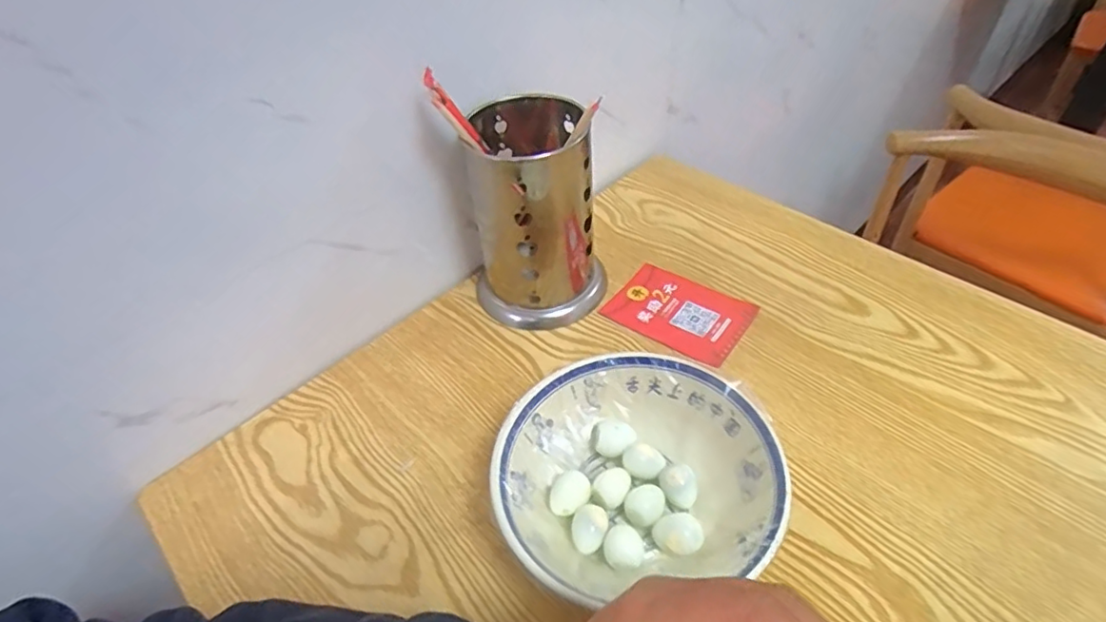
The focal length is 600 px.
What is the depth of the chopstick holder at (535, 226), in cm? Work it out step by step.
Opposite edges: (524, 94), (546, 330)
Real span ≈ 20.1 cm
Span in pixels = √((546 - 524)² + (330 - 94)²) = 237 px
Distance = focal length × real span / span in pixels = 600 × 20.1 / 237 = 50.9 cm
